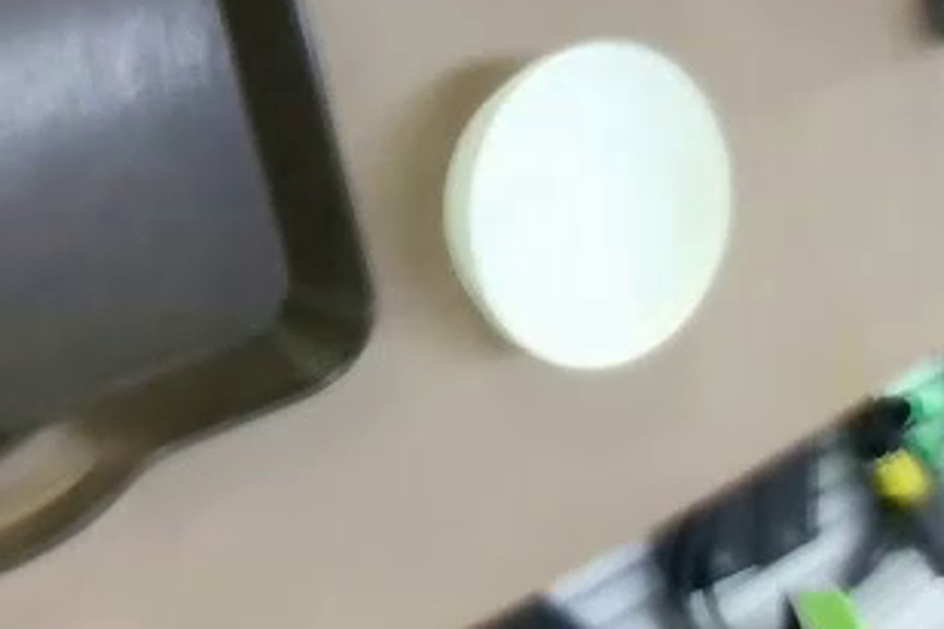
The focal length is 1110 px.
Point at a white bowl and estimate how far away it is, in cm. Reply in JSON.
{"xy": [591, 206], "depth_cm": 37.2}
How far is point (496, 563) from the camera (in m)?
0.422
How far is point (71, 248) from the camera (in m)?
0.327
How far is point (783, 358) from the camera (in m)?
0.495
